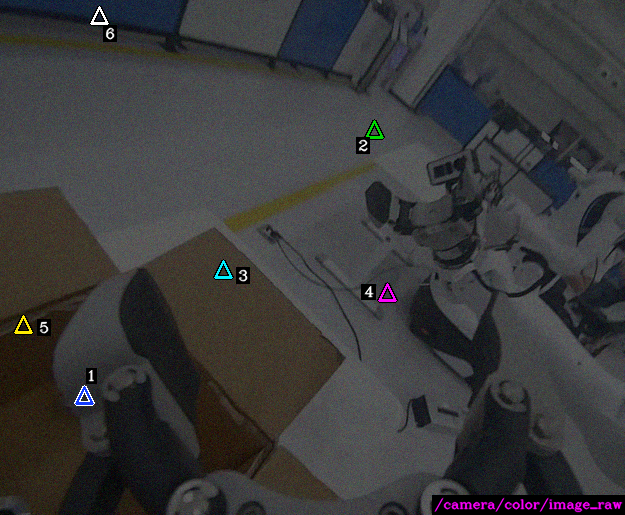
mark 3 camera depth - 0.37 meters
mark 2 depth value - 4.15 meters
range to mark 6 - 2.13 meters
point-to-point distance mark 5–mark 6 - 2.66 meters
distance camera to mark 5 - 0.28 meters
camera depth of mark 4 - 2.00 meters
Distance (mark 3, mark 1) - 0.30 meters
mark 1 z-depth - 0.08 meters
